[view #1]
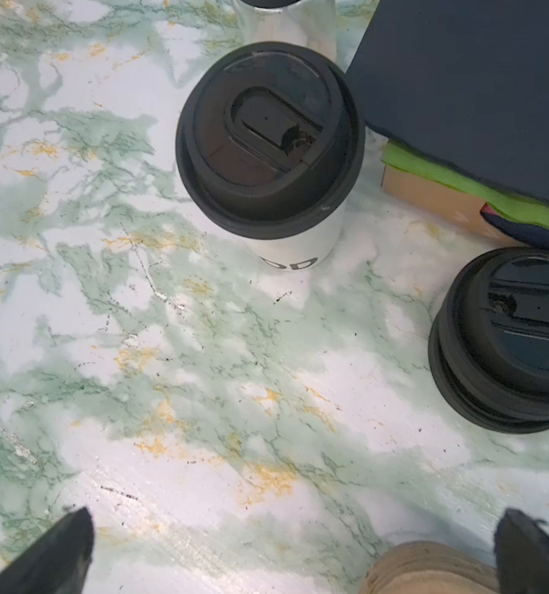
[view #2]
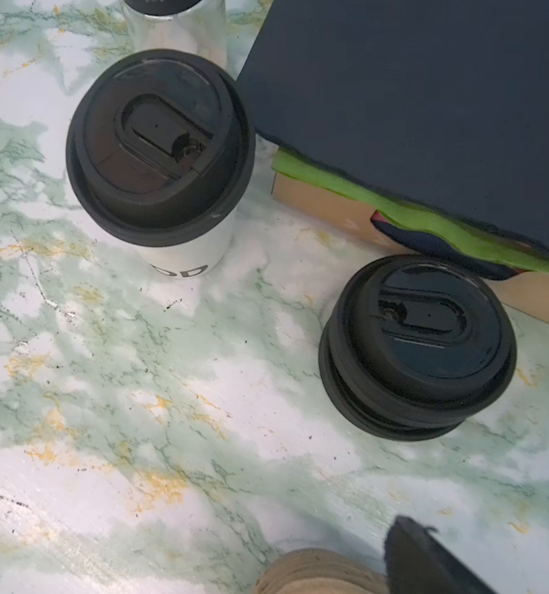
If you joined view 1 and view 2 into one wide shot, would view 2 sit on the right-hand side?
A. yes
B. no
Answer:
A. yes
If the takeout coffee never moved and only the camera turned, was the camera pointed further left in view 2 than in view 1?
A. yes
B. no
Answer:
B. no
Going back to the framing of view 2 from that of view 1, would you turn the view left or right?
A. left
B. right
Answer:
B. right
